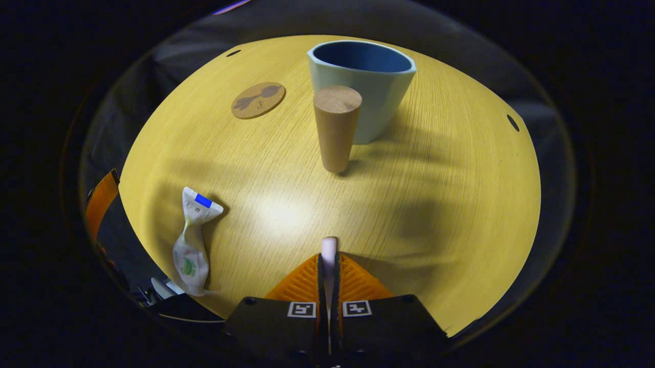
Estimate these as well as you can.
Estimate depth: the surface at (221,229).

5.8 in.

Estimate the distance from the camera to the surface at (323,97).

2.5 in.

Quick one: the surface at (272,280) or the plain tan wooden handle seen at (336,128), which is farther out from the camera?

The surface at (272,280).

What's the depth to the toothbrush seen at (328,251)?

5.1 in.

